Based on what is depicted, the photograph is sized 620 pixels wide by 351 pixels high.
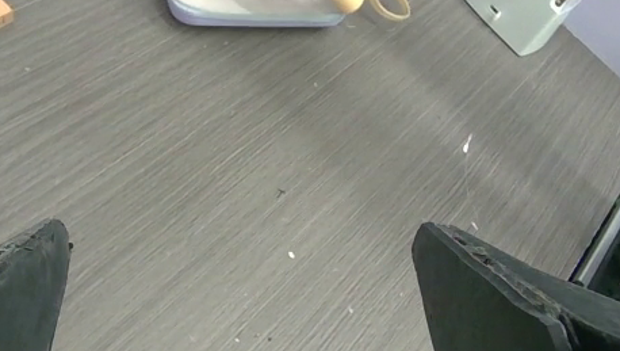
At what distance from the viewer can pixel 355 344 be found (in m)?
0.45

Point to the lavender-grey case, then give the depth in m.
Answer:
[230, 7], 0.519 m

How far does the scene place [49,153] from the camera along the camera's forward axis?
0.42 meters

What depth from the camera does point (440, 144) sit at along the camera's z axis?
1.898ft

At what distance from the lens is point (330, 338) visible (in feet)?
1.45

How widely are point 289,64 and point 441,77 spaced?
0.17 metres

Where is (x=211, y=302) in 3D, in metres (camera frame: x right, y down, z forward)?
(-0.071, 0.091, 0.417)

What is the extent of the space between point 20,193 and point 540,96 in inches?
21.53

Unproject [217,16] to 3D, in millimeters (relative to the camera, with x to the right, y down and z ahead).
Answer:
(-83, -142, 514)

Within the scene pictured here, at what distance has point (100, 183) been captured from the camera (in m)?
0.42

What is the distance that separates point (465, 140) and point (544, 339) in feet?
1.72

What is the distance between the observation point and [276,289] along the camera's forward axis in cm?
44.3

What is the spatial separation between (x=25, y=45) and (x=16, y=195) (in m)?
0.13

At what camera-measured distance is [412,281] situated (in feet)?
1.62

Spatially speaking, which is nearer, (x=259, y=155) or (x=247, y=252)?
(x=247, y=252)

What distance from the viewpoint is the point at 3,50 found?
0.44 meters

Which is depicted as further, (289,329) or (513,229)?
(513,229)

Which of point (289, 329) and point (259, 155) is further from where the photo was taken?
point (259, 155)
